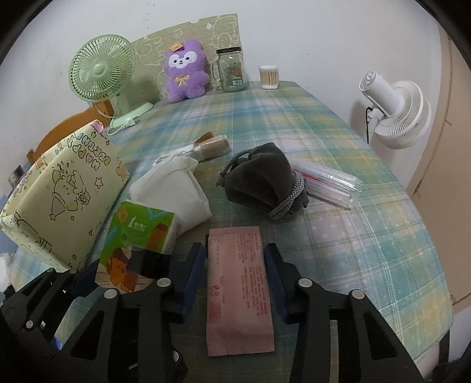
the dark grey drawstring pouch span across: 6.1 cm
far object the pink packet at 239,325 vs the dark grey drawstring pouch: the dark grey drawstring pouch
